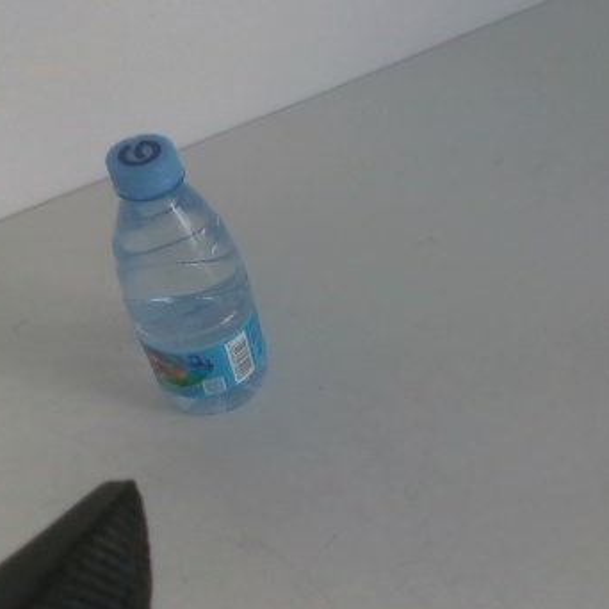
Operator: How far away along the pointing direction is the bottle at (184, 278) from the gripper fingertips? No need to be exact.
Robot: 28 centimetres
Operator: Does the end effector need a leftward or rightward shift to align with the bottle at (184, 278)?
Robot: left
